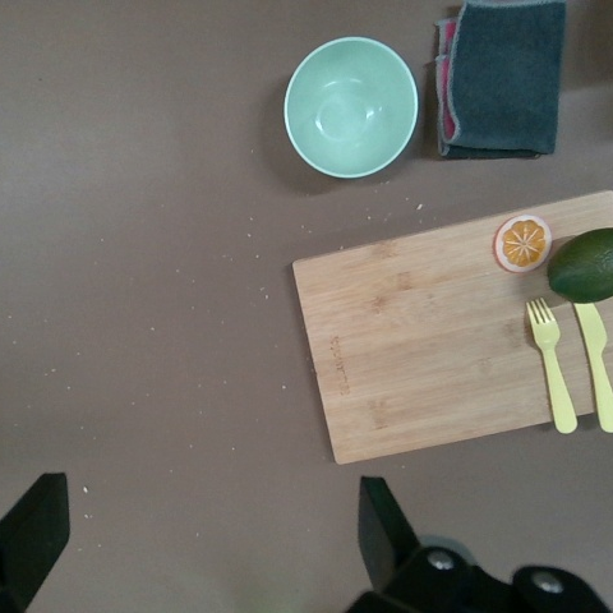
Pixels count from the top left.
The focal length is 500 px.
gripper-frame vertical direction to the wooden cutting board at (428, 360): Down.
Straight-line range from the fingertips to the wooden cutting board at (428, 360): 0.419 metres.
